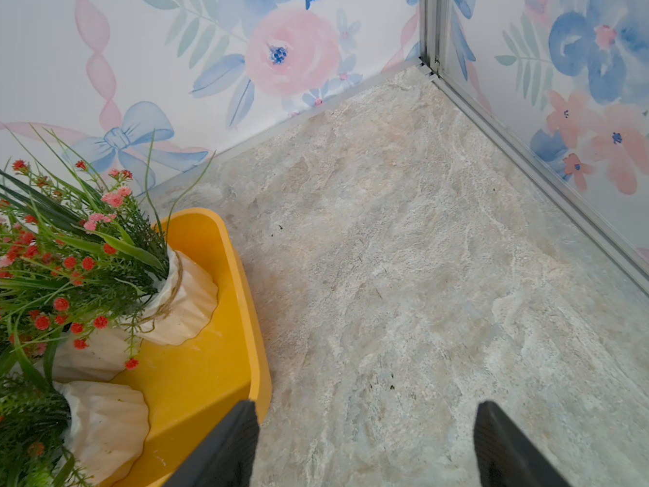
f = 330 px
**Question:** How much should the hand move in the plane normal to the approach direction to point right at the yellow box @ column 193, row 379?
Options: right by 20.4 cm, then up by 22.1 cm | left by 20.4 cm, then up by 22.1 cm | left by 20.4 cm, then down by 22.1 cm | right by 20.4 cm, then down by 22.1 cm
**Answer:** left by 20.4 cm, then down by 22.1 cm

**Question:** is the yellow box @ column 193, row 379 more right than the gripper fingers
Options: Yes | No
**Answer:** No

